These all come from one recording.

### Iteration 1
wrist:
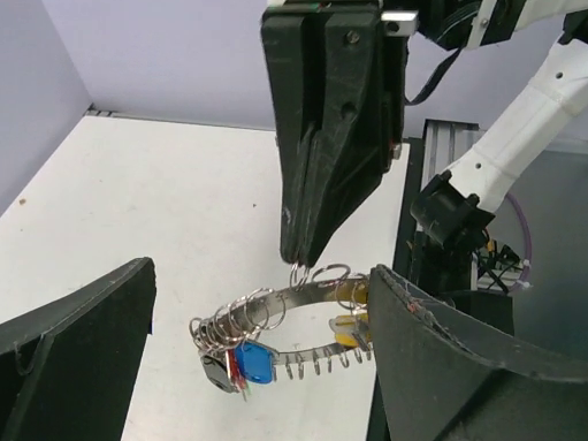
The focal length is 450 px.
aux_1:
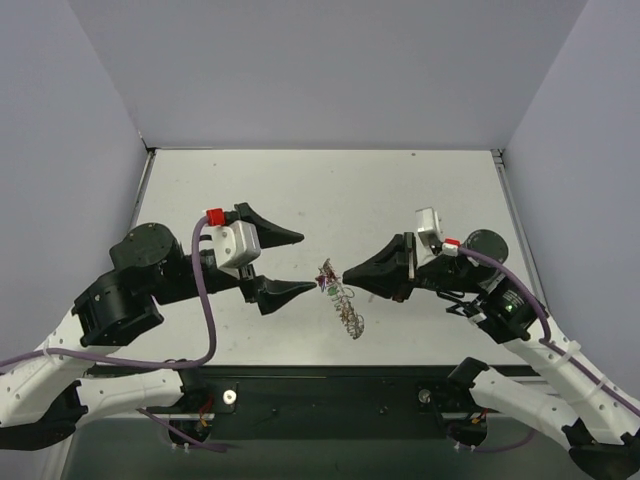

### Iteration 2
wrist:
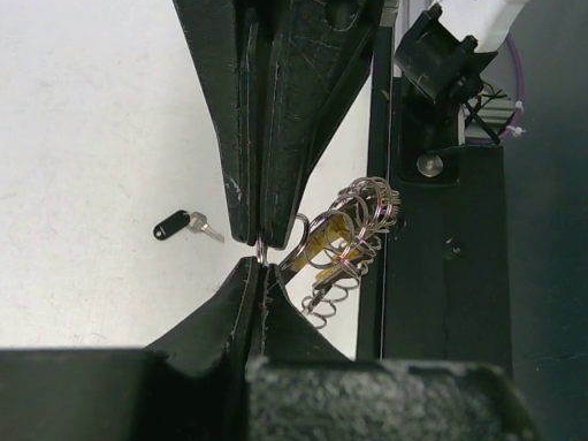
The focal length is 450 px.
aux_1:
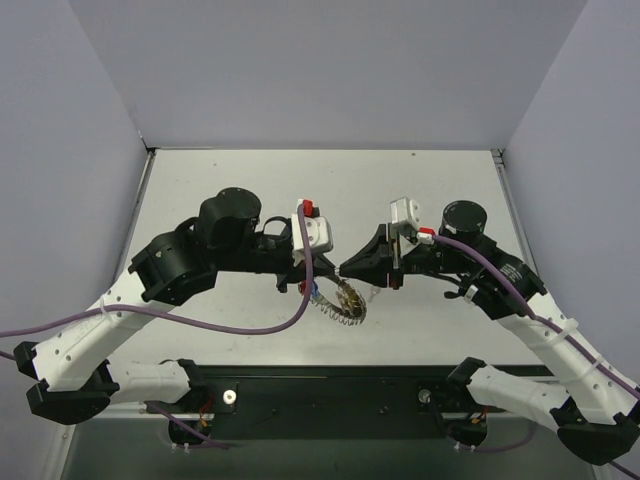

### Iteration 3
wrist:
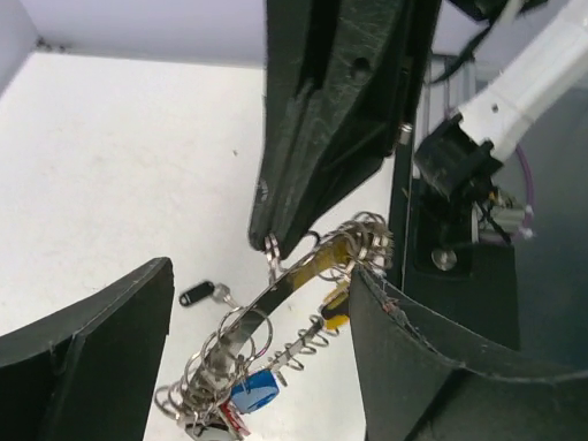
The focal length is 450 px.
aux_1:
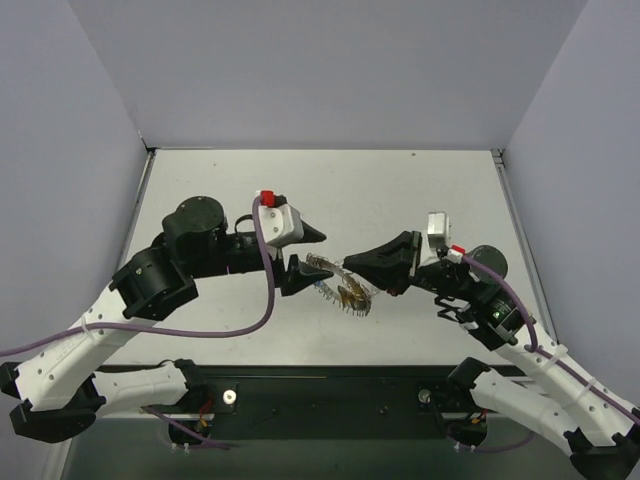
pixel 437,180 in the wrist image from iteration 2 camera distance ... 540 mm
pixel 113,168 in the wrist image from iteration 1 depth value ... 858 mm
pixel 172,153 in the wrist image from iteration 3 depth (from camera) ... 696 mm
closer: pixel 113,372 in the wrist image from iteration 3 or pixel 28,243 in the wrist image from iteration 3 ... pixel 113,372 in the wrist image from iteration 3
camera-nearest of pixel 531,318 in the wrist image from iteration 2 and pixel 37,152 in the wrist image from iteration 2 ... pixel 531,318 in the wrist image from iteration 2
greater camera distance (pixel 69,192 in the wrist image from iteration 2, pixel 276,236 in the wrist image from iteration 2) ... pixel 69,192 in the wrist image from iteration 2
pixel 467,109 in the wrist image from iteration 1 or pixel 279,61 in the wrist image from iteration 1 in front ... pixel 279,61 in the wrist image from iteration 1
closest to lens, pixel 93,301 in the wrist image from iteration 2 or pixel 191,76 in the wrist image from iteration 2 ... pixel 93,301 in the wrist image from iteration 2
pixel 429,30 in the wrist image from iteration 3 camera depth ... 189 mm
